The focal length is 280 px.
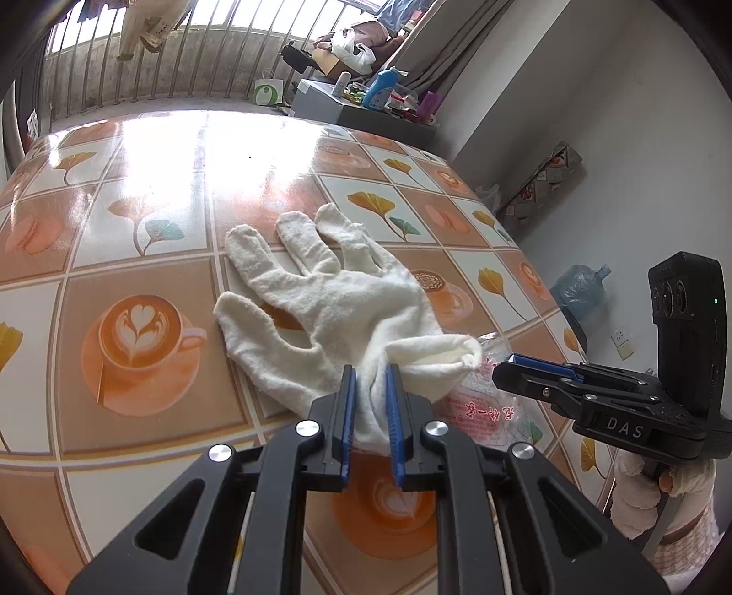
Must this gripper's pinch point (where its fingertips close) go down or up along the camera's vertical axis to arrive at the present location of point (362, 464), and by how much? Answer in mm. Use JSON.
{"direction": "down", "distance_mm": 35}

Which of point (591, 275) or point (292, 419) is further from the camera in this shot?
point (591, 275)

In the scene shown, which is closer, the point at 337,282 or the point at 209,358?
the point at 209,358

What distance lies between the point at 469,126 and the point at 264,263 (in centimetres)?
131.2

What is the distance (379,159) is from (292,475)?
35.2 centimetres

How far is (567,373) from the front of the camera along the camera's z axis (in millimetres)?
150

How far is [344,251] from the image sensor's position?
169 mm

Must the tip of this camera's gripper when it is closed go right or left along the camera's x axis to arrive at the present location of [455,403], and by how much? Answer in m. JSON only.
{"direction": "right", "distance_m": 0.051}

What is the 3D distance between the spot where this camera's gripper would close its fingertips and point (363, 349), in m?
0.02

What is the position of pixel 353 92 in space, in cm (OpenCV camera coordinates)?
(-5.6, -87.7, 89.9)

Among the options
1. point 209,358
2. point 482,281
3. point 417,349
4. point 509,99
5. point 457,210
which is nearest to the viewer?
point 209,358

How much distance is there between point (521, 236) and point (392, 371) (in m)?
1.72

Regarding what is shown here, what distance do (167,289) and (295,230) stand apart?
87mm

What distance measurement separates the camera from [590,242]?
3.764 ft

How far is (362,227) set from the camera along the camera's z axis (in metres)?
0.19

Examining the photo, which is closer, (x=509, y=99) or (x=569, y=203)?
(x=509, y=99)

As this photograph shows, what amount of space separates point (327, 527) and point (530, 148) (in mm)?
1800

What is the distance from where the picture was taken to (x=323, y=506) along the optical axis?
93mm

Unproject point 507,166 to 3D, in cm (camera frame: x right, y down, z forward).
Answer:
(78.9, -80.0, 130.2)

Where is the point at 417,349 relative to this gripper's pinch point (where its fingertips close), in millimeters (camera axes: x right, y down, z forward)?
(25, -15, 3)

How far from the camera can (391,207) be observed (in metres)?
0.26

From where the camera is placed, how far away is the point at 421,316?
0.16 metres

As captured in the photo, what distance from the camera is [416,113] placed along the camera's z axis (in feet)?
3.28

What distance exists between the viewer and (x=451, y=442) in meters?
0.07

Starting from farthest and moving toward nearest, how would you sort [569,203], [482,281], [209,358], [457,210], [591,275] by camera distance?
1. [569,203]
2. [591,275]
3. [457,210]
4. [482,281]
5. [209,358]

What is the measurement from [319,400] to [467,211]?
1.080ft

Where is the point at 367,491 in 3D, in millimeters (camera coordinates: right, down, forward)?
(0, 80, 104)
